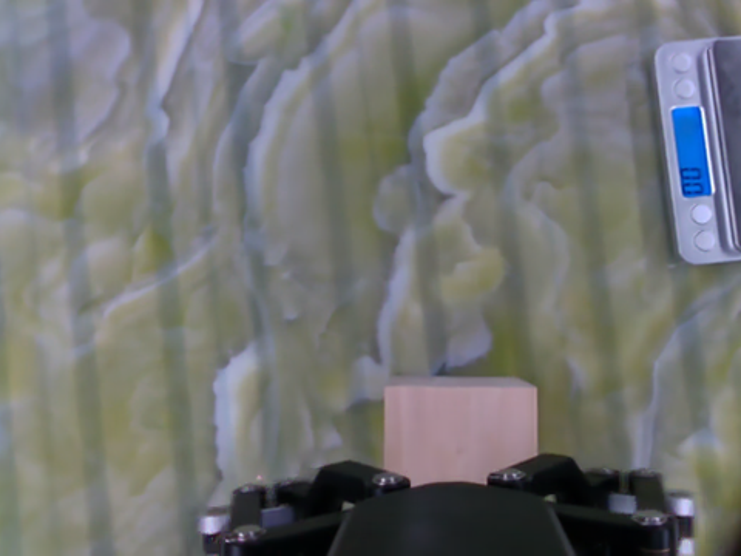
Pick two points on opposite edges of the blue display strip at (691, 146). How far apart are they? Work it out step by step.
True span ≈ 4.2 cm
Edge pixels: (686, 106), (697, 195)
Span in the image = sqrt((697 - 686)^2 + (195 - 106)^2) = 90 px
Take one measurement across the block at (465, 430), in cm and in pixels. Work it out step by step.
True span ≈ 5.8 cm
Edge pixels: (385, 430), (536, 430)
Span in the image = 536 - 385 = 151 px
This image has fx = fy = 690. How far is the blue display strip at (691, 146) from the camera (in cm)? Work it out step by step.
Depth = focal length * true span / span in the image = 690 * 4.2 / 90 = 32.2 cm
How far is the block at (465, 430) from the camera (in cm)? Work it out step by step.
Depth = focal length * true span / span in the image = 690 * 5.8 / 151 = 26.5 cm
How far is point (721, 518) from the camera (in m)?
0.328
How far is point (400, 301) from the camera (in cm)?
32.8
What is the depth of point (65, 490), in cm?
31.6
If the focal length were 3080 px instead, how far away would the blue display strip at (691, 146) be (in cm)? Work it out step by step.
Depth = focal length * true span / span in the image = 3080 * 4.2 / 90 = 143.7 cm
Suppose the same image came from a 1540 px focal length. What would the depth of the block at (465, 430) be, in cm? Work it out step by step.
Depth = focal length * true span / span in the image = 1540 * 5.8 / 151 = 59.2 cm
